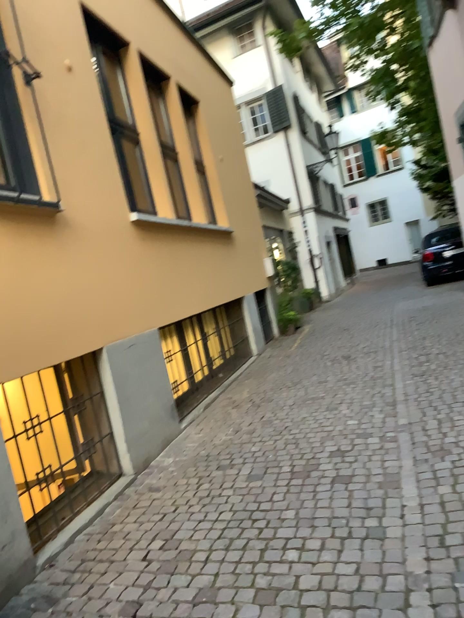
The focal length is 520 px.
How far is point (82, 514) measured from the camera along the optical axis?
3.33 meters

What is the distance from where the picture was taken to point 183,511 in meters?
3.18

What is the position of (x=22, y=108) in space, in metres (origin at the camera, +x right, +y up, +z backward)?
(-1.44, 1.33, -3.56)

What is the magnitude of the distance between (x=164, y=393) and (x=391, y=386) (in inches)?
84.5

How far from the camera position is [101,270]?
4164 millimetres

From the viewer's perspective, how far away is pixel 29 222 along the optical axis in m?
3.38

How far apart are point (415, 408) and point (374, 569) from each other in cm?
212

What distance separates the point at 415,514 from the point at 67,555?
75.4 inches

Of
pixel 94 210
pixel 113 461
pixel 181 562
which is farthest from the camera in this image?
pixel 94 210

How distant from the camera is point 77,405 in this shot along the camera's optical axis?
381 centimetres

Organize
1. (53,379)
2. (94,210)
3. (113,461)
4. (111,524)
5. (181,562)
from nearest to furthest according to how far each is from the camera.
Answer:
1. (181,562)
2. (111,524)
3. (53,379)
4. (113,461)
5. (94,210)

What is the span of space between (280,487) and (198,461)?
38.1 inches

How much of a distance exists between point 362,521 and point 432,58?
86.4 inches

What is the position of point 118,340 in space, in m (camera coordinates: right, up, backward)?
(-0.91, -0.31, -4.21)

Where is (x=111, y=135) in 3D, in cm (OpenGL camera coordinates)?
(-112, 157, -485)

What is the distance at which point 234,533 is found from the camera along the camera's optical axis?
2779 mm

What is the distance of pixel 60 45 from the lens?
4254mm

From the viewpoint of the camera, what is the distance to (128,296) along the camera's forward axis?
4.51 meters

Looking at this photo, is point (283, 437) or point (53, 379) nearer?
point (53, 379)

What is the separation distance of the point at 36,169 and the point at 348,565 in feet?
10.2

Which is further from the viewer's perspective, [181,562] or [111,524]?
[111,524]

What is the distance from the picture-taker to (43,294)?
337 cm

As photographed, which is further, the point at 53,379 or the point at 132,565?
the point at 53,379
